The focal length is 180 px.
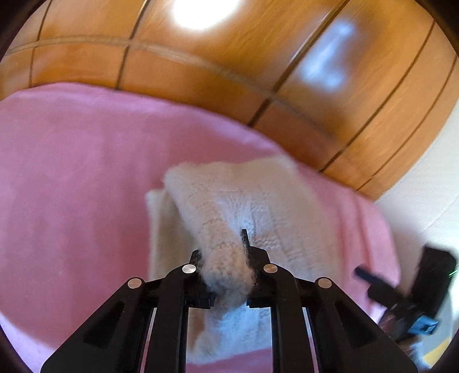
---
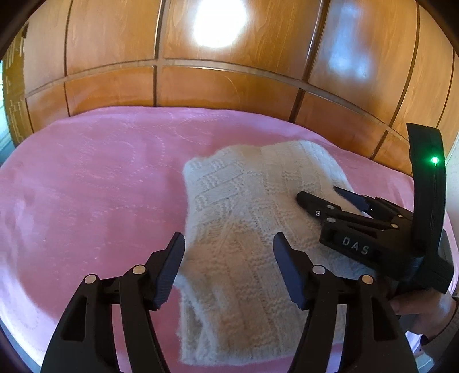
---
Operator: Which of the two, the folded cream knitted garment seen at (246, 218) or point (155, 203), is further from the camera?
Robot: Point (155, 203).
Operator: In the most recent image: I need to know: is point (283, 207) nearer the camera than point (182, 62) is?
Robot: Yes.
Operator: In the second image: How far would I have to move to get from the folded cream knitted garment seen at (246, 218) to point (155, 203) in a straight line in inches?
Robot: Around 4.6 inches.
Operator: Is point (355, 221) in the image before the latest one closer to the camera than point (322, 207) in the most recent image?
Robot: No.
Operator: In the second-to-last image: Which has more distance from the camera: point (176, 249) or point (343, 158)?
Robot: Point (343, 158).
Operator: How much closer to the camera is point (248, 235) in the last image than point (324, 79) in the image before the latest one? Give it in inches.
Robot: 8.5 inches.
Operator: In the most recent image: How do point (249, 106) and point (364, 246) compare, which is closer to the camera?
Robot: Point (364, 246).
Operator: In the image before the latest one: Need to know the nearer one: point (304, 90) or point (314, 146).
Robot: Point (304, 90).
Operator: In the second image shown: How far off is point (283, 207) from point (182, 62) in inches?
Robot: Around 16.1 inches.
